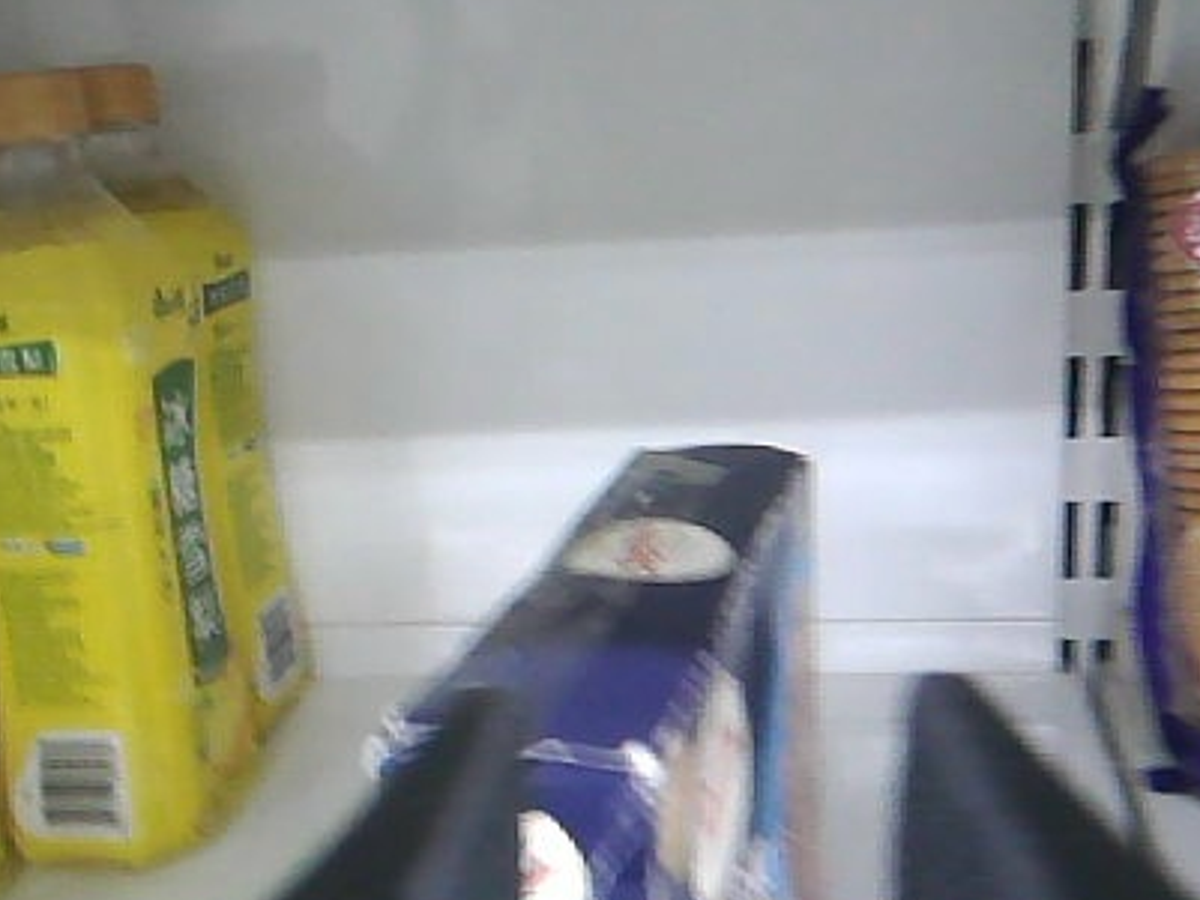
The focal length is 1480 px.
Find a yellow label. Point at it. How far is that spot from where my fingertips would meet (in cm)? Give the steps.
Where the fingertips would meet: pixel (705, 794), depth ≈ 12.0 cm
Yellow label: pixel (58, 333), depth ≈ 37.2 cm
Forward = object depth − fingertip depth = 37.2 − 12.0 = 25.2 cm
Right of the fingertips ≈ -16.1 cm
Down from the fingertips ≈ -5.3 cm
Straight-line distance = √(forward² + right² + down²) = √(25.2² + (-16.1)² + (-5.3)²) = 30.4 cm
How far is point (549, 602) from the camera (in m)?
0.254
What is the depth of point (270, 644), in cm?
48.5
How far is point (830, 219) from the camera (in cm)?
47.1
